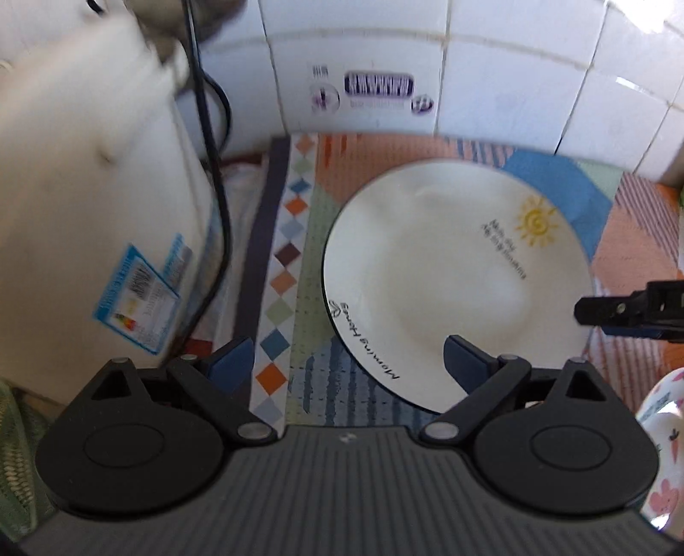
Prompt: Tell me the distance between the camera and pixel (493, 136). Say it as you would aloud.
Response: Twenty-nine centimetres

Prompt: What's the camera-distance offset of pixel (520, 174) beyond pixel (544, 217)? Say it as you would aloud.
Response: Five centimetres

Prompt: Which is the more faraway one, pixel (134, 393) or pixel (477, 329)?
Response: Pixel (477, 329)

Prompt: Find the real distance, not the image one, between pixel (544, 217) and pixel (520, 174). Say it as you would aloud.
Response: Seven centimetres

Prompt: Work out how far pixel (496, 197) is from the camera's viewpoint. Say it as you would aloud.
Response: Twenty-six centimetres

Prompt: Pixel (443, 277): more than 60 centimetres from the lens or not?
Response: Nope

